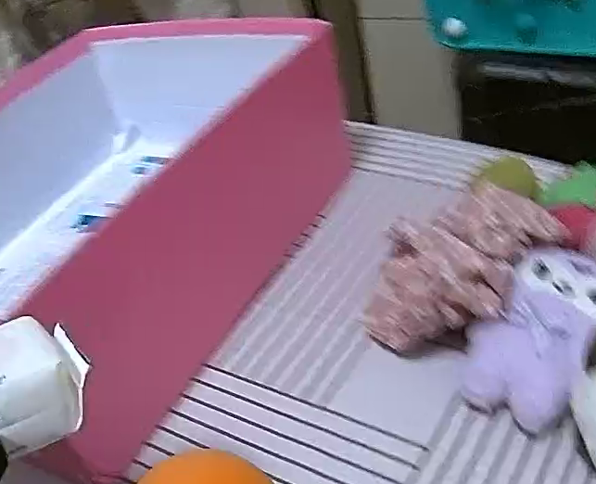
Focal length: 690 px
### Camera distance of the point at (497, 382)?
The point at (497, 382) sits about 27.6 cm away.

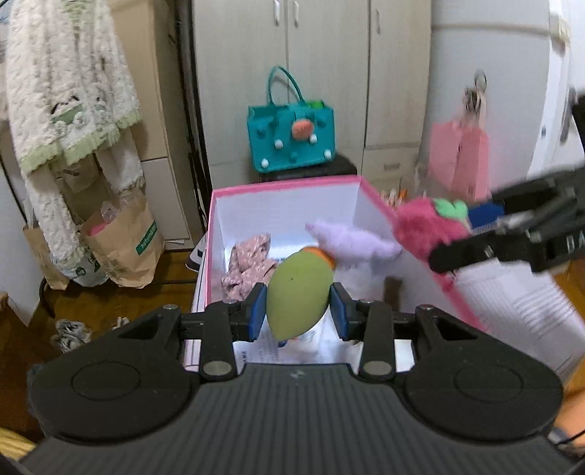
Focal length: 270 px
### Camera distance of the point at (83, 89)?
The point at (83, 89) sits about 54.1 cm away.

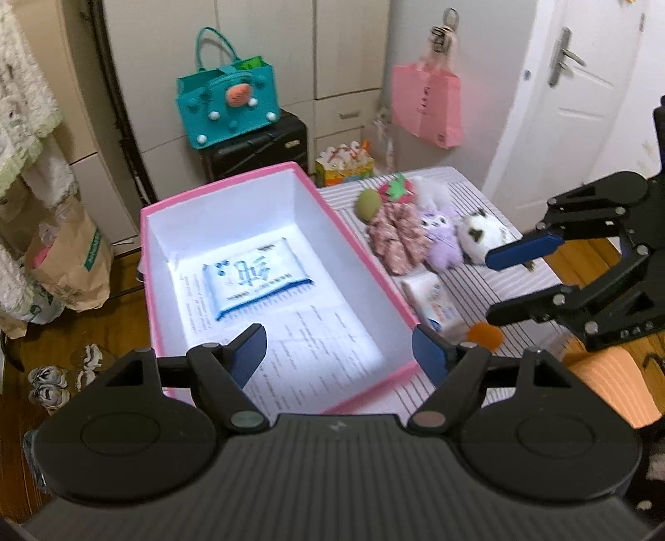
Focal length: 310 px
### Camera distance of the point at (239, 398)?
The point at (239, 398) sits about 6.7 cm away.

